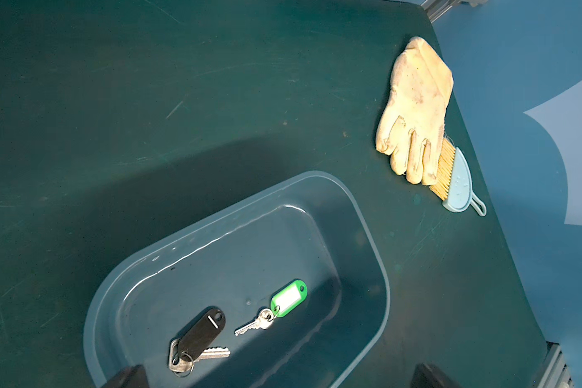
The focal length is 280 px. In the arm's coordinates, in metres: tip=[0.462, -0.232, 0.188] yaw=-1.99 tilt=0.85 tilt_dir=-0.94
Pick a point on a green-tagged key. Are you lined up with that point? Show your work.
Green-tagged key: pixel (291, 295)
Spot straight below the gripper: (182, 310)
Offset right in the image: about 0.109 m
Offset up in the image: about 0.008 m
Image right, in the arm's axes = (cos(yaw), sin(yaw)) = (cos(-1.99), sin(-1.99)) = (-0.407, -0.913)
Image up, in the arm's axes = (-sin(yaw), cos(yaw)) = (0.913, -0.407)
Move = offset right * image right + offset up * image up = 0.109 * (-0.407, -0.913) + 0.008 * (0.913, -0.407) = (-0.037, -0.103) m
Target = tip + move = (0.462, -0.232) + (-0.037, -0.103) = (0.425, -0.335) m
Length of the move = sqrt((-0.037)^2 + (-0.103)^2) = 0.109 m
Lined up (within 0.02 m)? 0.109 >= 0.02, so no
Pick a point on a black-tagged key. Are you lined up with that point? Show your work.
Black-tagged key: pixel (208, 326)
Spot straight below the gripper: (182, 310)
Offset right in the image: about 0.023 m
Offset up in the image: about -0.014 m
Image right, in the arm's axes = (cos(yaw), sin(yaw)) = (cos(-1.99), sin(-1.99)) = (-0.407, -0.913)
Image up, in the arm's axes = (-sin(yaw), cos(yaw)) = (0.913, -0.407)
Move = offset right * image right + offset up * image up = 0.023 * (-0.407, -0.913) + (-0.014) * (0.913, -0.407) = (-0.022, -0.015) m
Target = tip + move = (0.462, -0.232) + (-0.022, -0.015) = (0.440, -0.247) m
Length of the move = sqrt((-0.022)^2 + (-0.015)^2) = 0.027 m
Lined up (within 0.02 m)? 0.027 >= 0.02, so no
